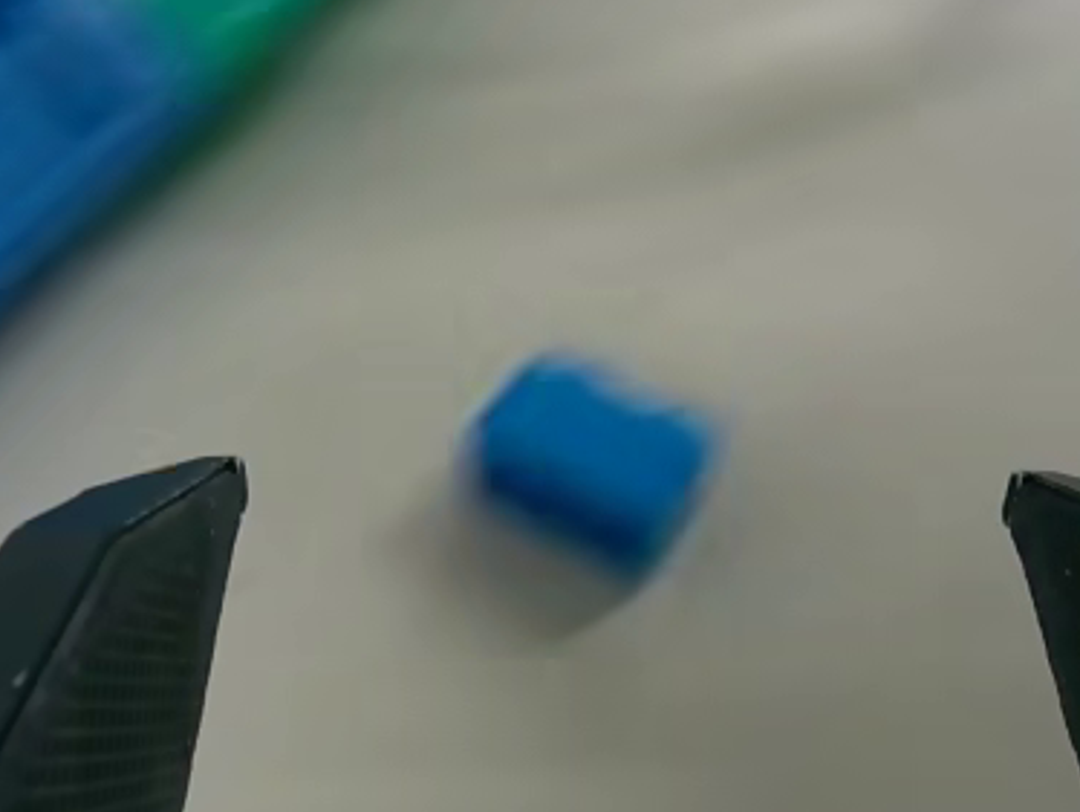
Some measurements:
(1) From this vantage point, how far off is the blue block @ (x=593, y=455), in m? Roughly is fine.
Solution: Around 0.17 m.
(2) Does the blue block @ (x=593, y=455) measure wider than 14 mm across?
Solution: Yep.
